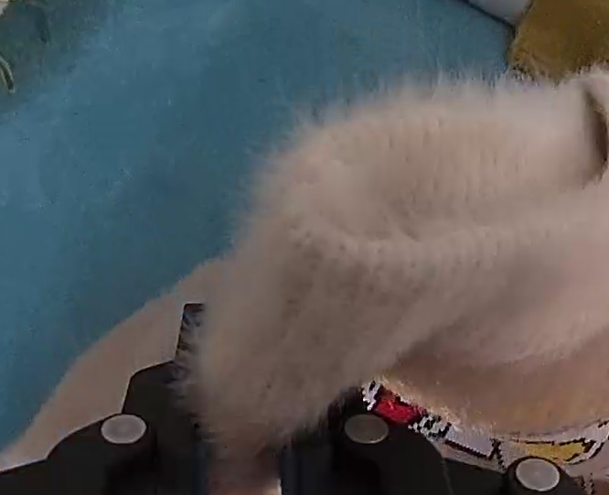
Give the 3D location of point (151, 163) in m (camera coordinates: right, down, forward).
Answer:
(-0.099, -0.054, 0.353)

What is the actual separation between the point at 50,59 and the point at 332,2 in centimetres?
23.5

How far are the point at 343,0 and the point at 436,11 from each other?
8.6 cm

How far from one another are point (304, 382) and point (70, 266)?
26.6 centimetres

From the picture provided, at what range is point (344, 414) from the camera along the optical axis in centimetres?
9.1

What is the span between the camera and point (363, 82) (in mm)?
410

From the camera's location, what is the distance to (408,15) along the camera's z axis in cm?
45.0

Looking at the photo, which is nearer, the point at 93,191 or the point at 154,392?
the point at 154,392

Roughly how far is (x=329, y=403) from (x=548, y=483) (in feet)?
0.126

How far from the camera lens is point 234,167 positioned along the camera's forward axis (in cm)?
36.3

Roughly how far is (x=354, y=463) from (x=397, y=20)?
16.98 inches

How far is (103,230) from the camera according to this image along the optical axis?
329 mm

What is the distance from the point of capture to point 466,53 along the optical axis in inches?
17.42

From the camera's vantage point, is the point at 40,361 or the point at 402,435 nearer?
the point at 402,435

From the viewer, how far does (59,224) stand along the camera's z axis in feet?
1.063

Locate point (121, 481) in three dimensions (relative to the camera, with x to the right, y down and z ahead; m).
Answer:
(-0.026, 0.036, 0.076)

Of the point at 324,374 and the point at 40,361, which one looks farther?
the point at 40,361

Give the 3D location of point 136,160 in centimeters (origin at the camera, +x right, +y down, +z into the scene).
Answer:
(-10.9, -5.6, 35.2)

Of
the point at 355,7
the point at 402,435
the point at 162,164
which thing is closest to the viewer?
the point at 402,435

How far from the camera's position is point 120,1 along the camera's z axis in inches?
15.95

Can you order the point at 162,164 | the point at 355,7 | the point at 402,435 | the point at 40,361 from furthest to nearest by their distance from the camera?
the point at 355,7 > the point at 162,164 > the point at 40,361 > the point at 402,435

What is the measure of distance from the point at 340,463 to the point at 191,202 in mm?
281

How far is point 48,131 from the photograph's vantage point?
0.348 meters
